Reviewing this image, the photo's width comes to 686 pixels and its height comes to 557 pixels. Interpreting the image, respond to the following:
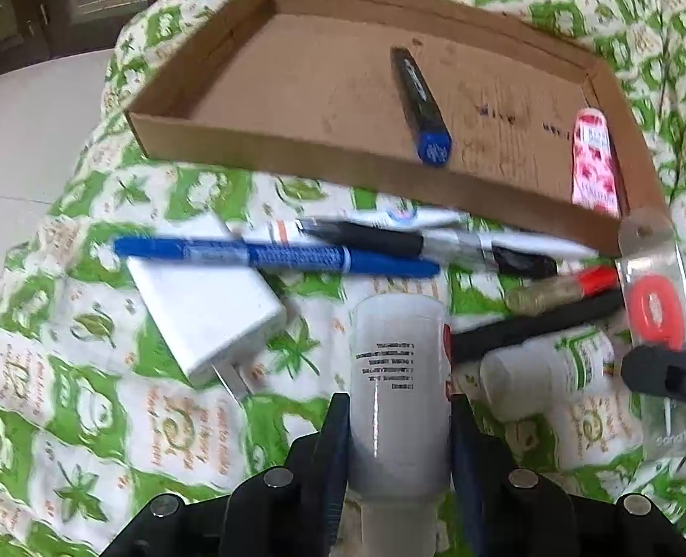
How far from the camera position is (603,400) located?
148 millimetres

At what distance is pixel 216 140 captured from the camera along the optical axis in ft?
0.56

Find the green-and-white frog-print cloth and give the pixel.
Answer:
[60,436]

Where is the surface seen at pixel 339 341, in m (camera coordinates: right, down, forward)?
(-0.002, 0.026, 0.155)

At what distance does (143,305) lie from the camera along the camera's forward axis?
0.500 feet

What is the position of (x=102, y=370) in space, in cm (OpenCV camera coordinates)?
(-10.3, 3.6, 13.5)

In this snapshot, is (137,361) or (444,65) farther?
(444,65)

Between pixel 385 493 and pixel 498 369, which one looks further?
pixel 498 369

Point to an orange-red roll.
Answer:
(656, 311)

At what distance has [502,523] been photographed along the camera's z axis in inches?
2.36

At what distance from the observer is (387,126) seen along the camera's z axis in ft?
0.69

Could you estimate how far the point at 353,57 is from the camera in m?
0.25

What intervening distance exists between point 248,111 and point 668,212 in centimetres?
25.7

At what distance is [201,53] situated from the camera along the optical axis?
0.21m

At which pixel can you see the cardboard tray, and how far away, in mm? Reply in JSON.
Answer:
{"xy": [377, 167], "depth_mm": 169}

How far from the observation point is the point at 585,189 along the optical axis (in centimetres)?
19.6

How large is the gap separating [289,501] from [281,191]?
0.489ft

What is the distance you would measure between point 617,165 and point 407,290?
183 mm

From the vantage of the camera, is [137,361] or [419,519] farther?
[137,361]

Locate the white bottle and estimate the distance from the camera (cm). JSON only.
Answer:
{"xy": [399, 373], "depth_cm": 10.1}

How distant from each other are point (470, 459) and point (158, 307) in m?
0.12
